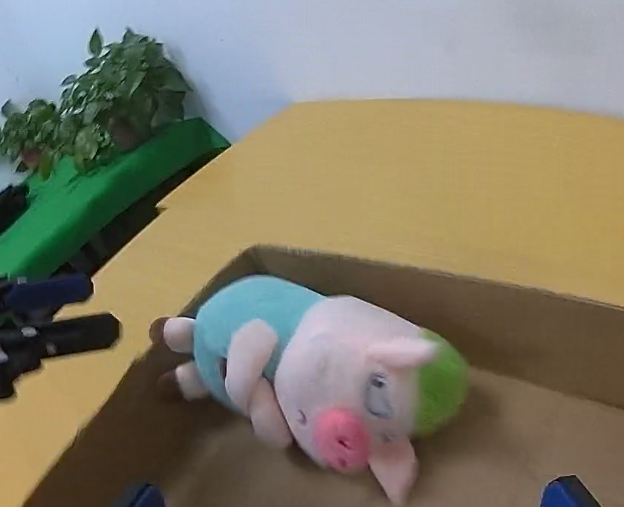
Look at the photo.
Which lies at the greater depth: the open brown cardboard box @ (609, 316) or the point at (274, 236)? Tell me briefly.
The point at (274, 236), it's more distant.
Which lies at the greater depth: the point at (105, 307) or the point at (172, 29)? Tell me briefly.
The point at (172, 29), it's more distant.
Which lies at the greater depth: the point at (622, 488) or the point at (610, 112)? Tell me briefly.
The point at (610, 112), it's more distant.
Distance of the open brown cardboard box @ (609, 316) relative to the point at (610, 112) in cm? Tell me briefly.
Around 51.6cm.
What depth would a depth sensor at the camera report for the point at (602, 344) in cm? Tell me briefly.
Somewhere near 21.7cm.
